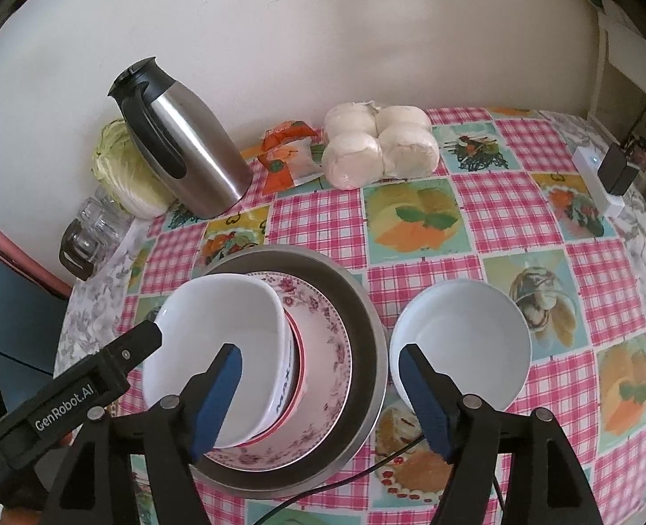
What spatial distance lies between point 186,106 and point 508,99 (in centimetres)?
57.3

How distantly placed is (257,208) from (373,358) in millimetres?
283

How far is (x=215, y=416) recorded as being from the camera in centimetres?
7.5

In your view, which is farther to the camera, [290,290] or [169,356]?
[290,290]

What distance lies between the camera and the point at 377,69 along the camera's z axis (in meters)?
0.38

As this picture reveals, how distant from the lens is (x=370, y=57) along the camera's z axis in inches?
14.24

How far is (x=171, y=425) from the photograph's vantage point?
0.06 m

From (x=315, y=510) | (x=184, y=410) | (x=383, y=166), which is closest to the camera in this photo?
(x=184, y=410)

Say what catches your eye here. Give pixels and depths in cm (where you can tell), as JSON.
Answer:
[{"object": "plate", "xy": [324, 327], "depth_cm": 22.7}, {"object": "black cable", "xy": [319, 490]}, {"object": "charger", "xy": [602, 173]}]

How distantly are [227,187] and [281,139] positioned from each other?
0.12 meters

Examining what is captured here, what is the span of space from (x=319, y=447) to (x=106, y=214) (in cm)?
58.6

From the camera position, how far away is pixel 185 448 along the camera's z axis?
54mm

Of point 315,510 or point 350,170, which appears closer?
point 315,510

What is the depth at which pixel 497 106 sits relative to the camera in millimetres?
393

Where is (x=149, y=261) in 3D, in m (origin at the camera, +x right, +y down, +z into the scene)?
(-0.307, -0.005, 0.411)

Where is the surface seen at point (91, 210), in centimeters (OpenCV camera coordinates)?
(-60.0, -14.8, 50.4)

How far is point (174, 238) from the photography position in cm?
42.1

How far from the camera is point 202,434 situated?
63 millimetres
